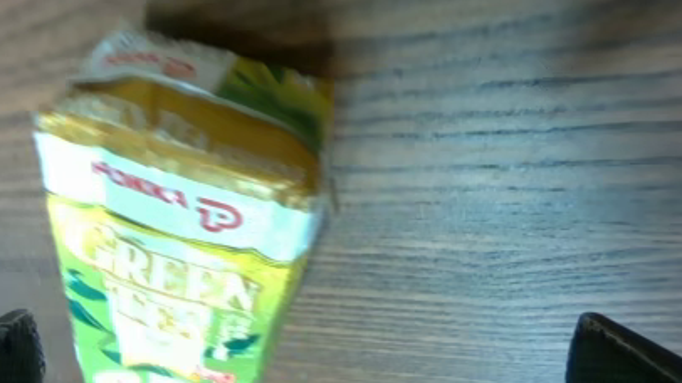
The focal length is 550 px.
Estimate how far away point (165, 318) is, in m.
0.129
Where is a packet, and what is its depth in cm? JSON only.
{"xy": [182, 133], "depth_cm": 9.9}
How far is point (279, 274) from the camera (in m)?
0.112
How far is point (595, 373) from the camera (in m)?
0.086
